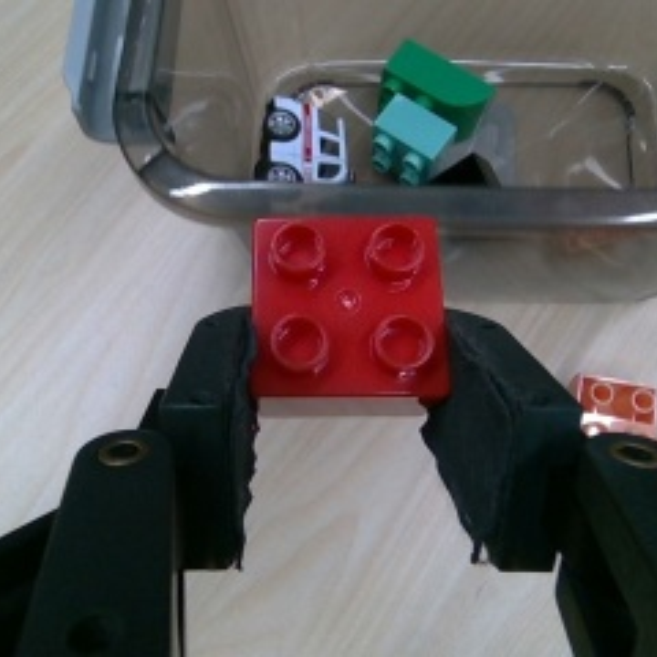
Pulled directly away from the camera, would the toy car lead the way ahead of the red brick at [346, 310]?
Yes
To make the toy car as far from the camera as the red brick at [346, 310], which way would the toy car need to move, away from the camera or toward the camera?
Toward the camera
